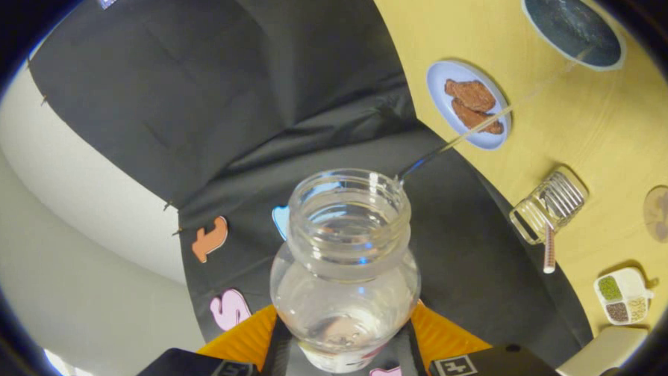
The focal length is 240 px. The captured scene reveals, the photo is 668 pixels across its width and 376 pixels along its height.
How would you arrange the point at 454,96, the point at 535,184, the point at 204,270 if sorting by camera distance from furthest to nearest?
the point at 204,270, the point at 454,96, the point at 535,184

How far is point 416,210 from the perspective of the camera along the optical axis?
2.170ft

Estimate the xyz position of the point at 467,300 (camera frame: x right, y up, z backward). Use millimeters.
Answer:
(327, -310, -476)

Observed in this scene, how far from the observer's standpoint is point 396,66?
0.936 meters

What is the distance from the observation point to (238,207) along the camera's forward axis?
1131 millimetres

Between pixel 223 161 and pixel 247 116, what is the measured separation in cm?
35.3

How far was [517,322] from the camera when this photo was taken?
37.7cm

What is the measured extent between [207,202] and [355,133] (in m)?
0.959

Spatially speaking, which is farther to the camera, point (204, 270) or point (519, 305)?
point (204, 270)

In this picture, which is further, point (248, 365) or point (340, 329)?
point (340, 329)

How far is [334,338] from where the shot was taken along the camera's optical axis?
3.33 inches

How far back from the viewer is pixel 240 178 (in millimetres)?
1198

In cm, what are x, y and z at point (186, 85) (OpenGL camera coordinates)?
(-64.6, 52.5, -83.9)

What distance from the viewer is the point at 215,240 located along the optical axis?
1.115m

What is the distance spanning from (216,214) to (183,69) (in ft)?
2.840

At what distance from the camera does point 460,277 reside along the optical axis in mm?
514

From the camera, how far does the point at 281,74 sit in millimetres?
914

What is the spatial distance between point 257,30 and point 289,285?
3.277 feet

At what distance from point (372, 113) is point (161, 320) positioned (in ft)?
9.997

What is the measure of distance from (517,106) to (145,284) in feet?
11.436

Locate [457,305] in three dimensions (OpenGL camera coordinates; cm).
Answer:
(30.4, -32.6, -48.1)

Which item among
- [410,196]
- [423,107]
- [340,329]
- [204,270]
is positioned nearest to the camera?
[340,329]

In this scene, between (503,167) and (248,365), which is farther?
(503,167)
